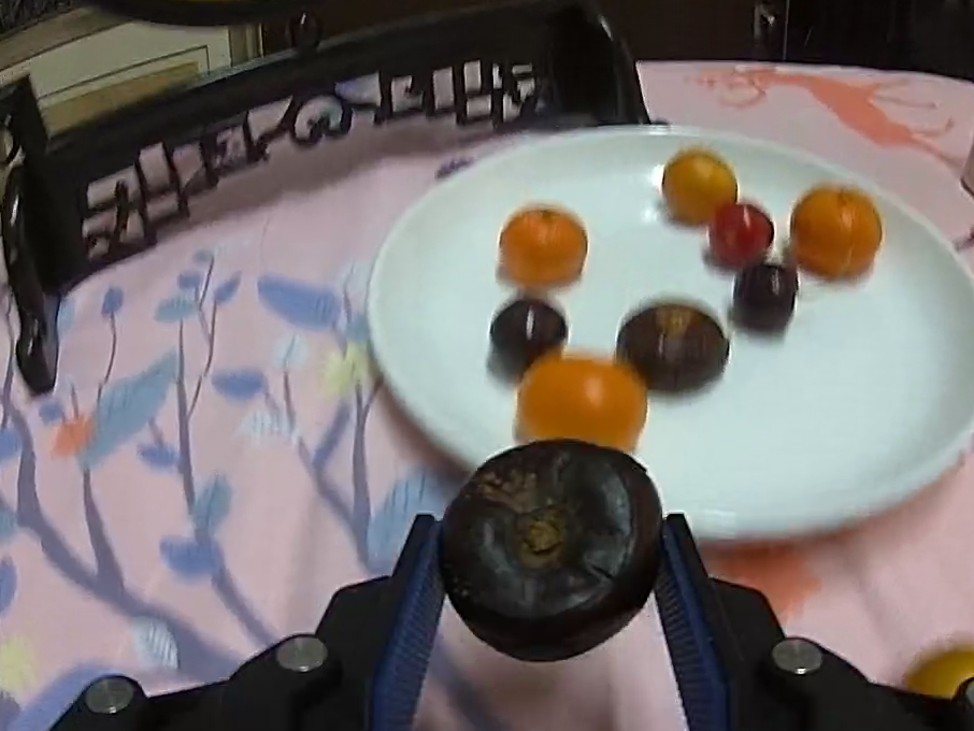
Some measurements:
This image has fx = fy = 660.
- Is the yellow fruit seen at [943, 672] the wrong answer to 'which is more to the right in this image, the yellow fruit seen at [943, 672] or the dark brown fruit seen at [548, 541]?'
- No.
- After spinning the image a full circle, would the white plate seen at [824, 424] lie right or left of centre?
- Right.
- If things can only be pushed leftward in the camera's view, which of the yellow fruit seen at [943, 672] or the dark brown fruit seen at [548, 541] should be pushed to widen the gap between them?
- The dark brown fruit.
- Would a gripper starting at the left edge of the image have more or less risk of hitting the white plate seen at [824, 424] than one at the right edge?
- Less.
